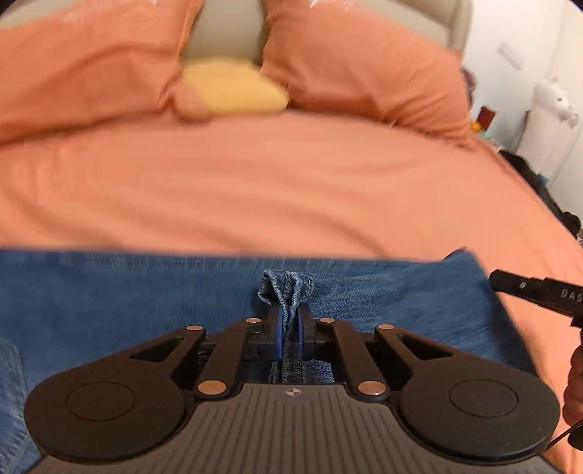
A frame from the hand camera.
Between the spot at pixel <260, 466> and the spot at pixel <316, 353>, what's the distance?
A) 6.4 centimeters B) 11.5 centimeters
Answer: A)
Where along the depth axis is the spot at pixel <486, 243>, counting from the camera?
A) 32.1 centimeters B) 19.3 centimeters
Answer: A)
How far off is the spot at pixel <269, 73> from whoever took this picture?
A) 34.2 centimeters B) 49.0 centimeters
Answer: B)
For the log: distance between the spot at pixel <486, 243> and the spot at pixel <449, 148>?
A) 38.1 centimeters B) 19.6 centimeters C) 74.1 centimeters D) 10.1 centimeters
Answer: A)
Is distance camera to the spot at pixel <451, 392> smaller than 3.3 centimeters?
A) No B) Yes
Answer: A)
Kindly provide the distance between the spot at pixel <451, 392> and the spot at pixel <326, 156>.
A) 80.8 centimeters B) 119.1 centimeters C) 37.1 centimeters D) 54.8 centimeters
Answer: C)
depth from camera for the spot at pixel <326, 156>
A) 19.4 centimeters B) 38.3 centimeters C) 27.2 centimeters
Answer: B)
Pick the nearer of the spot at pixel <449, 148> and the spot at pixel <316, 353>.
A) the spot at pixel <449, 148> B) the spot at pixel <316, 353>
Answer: B)
